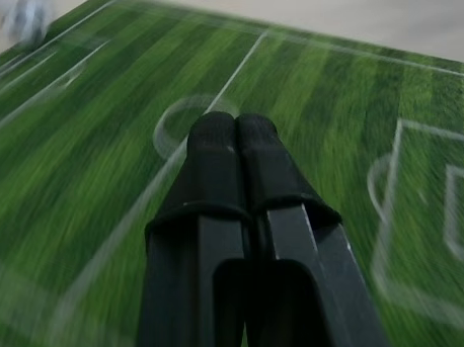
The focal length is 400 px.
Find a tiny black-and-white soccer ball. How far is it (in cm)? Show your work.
Location: (24, 24)
Edge pixels: (12, 41), (43, 7)
Size in the image = √((43 - 12)² + (41 - 7)²) = 46 px
True size ≈ 2.5 cm
Depth = focal length × true size / size in the image = 400 × 2.5 / 46 = 21.7 cm
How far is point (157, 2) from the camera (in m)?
0.26
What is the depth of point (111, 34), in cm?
22.1
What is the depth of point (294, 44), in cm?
21.1
